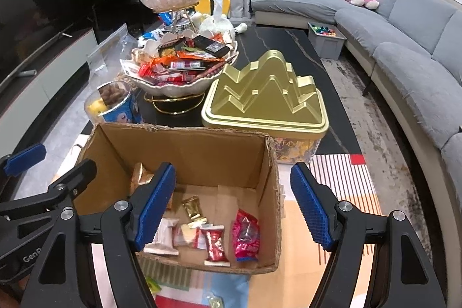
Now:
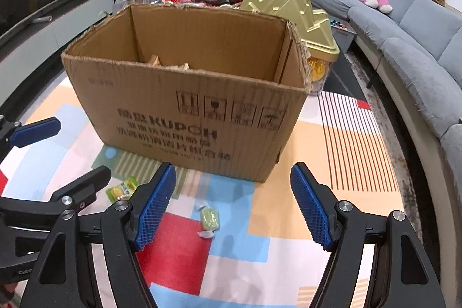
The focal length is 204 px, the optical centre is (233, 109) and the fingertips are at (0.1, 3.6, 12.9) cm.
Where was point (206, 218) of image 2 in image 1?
[213, 305]
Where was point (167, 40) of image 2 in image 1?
[146, 151]
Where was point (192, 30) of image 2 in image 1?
[168, 146]
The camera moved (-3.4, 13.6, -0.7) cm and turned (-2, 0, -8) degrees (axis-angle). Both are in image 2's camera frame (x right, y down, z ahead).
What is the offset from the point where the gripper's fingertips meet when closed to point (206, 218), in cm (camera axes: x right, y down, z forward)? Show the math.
In image 1: (213, 305)
Lens distortion: too large to triangulate
Depth by eye ≈ 19.1 cm
Right of the camera ≈ -2.8 cm
Down from the camera ≈ 11.4 cm
From the fingertips = (right, down, depth) − fingertips = (-2.8, 11.4, 19.1) − (0.1, 3.6, 12.9) = (-2.9, 7.8, 6.2) cm
Between the fingers? no
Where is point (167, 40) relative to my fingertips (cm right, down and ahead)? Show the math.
In image 1: (146, 151)
Lens distortion: too large to triangulate
Depth by eye ≈ 27.8 cm
Right of the camera ≈ -9.8 cm
Down from the camera ≈ -10.2 cm
From the fingertips = (right, down, depth) − fingertips = (-9.8, -10.2, 27.8) − (0.1, 3.6, 12.9) = (-9.9, -13.8, 14.9) cm
Between the fingers? no
